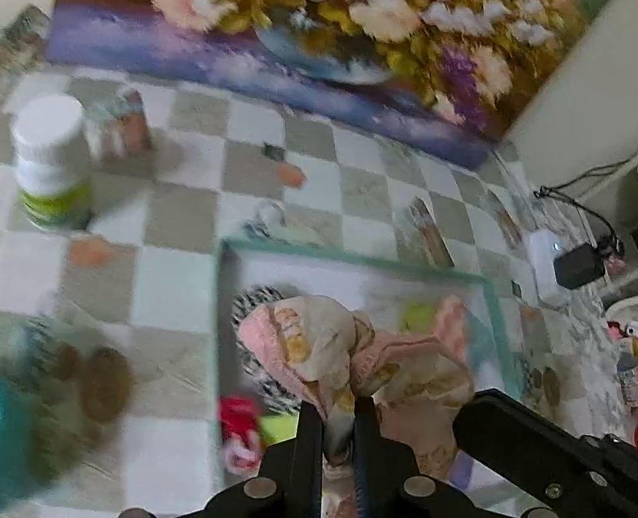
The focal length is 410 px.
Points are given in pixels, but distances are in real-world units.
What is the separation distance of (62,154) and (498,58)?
475 millimetres

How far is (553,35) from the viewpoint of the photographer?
39.9cm

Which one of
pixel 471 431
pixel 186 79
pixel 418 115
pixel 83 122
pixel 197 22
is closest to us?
pixel 471 431

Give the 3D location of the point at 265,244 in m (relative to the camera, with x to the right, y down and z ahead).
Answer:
(-0.042, -0.012, 0.317)

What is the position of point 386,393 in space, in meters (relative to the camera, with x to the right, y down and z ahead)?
(0.021, 0.041, 0.117)

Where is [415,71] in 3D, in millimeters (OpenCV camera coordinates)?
(112, -227, 439)

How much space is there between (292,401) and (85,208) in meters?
0.21

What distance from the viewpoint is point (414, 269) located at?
1.252ft

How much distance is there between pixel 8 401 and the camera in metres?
0.16

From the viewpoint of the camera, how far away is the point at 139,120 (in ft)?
1.17

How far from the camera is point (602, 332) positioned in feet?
1.85

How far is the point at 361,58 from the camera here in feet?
1.38

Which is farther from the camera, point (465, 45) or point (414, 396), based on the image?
point (465, 45)

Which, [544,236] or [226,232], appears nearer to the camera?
[226,232]

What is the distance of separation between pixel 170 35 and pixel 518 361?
0.54 m

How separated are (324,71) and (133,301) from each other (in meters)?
0.32

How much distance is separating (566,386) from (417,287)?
279 millimetres

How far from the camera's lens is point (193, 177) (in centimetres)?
35.2

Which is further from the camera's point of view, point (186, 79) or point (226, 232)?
point (186, 79)

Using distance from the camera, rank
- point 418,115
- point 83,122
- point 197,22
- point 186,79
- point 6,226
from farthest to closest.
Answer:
1. point 418,115
2. point 186,79
3. point 197,22
4. point 6,226
5. point 83,122

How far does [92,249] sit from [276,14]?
0.960ft

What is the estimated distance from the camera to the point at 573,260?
475 millimetres

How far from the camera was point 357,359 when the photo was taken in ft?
0.37
